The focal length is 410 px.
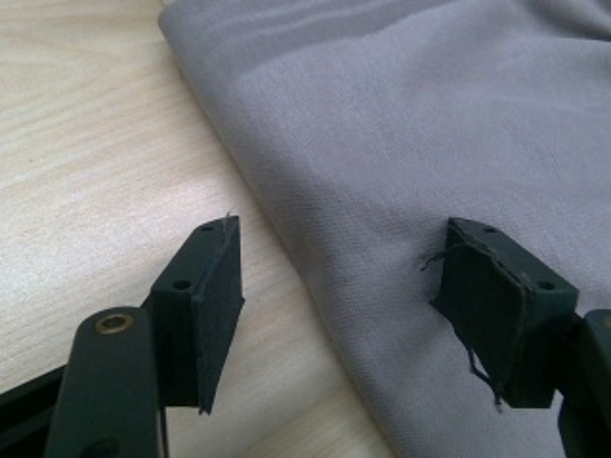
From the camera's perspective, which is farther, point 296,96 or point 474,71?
point 474,71

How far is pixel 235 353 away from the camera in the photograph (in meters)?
0.11

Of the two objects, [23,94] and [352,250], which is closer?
[352,250]

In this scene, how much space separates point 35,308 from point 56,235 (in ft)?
0.07

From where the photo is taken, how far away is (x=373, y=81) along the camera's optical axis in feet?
0.39

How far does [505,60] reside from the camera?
5.48 inches

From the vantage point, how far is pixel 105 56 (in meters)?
0.14

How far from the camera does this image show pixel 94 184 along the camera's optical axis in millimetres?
121

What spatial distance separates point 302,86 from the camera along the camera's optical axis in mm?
111

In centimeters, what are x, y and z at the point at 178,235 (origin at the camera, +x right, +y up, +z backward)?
(-3.7, -0.2, -11.9)

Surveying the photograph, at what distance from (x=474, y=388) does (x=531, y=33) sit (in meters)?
0.13

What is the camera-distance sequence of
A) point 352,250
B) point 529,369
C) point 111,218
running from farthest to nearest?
point 111,218, point 352,250, point 529,369

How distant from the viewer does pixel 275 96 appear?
10.6 cm

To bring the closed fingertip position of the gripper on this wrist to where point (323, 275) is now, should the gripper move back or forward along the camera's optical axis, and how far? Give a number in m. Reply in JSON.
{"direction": "back", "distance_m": 0.018}

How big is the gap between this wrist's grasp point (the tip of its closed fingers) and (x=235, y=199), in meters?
0.04

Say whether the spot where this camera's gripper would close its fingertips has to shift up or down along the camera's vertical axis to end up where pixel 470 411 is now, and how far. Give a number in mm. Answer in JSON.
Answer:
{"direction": "down", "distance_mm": 32}

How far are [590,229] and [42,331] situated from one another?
14.2cm

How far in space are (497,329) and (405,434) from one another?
3.1 cm

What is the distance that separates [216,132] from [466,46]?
8.8cm

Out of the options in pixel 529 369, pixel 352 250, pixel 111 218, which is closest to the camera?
pixel 529 369

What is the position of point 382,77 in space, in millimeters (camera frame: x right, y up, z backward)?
(23, 44, -120)

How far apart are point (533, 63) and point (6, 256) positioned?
0.564ft

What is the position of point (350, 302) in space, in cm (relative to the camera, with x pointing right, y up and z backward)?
(1.0, -1.6, -9.1)

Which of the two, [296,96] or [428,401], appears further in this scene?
[296,96]

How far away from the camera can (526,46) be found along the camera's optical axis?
5.67 inches

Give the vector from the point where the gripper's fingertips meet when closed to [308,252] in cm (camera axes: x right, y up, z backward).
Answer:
(-1.1, 0.1, 1.5)

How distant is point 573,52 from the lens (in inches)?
5.71
